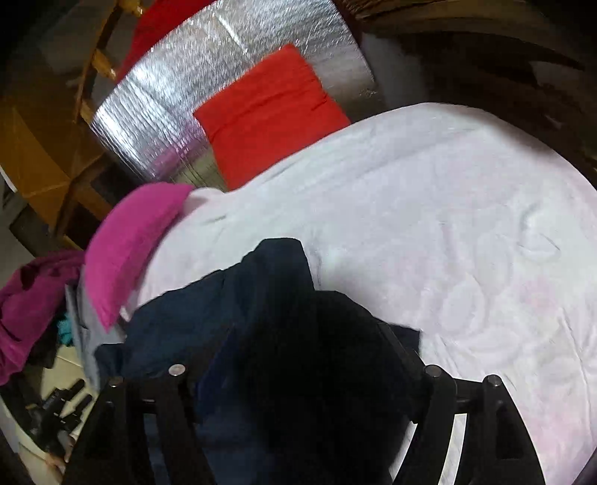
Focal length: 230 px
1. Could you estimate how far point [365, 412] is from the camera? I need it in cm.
~13.9 centimetres
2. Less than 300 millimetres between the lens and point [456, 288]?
Yes
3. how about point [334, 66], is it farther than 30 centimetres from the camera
Yes
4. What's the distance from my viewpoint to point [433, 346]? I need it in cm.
~16.6 centimetres
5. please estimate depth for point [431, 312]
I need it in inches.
~7.2 inches
